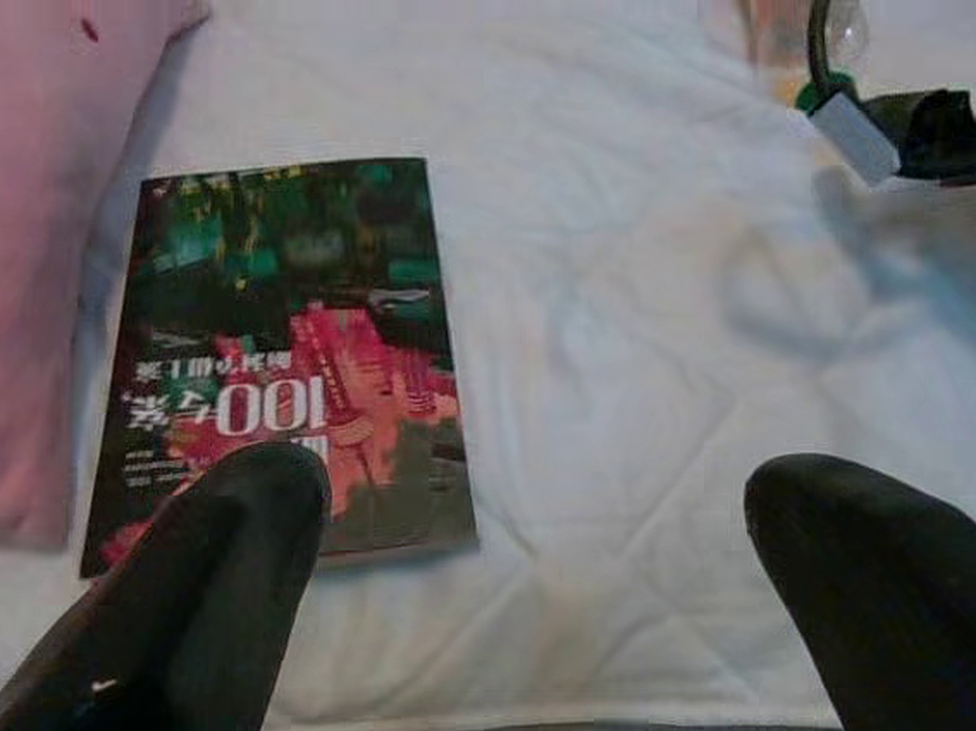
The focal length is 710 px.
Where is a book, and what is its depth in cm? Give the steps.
Location: (283, 317)
Edges: (112, 378), (452, 354)
Size in the image = √((452 − 112)² + (378 − 354)²) = 341 px
Physical size ≈ 14.8 cm
Depth = focal length × physical size / size in the image = 710 × 14.8 / 341 = 30.8 cm
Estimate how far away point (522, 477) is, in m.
0.296
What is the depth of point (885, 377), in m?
0.307
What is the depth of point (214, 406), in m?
0.297
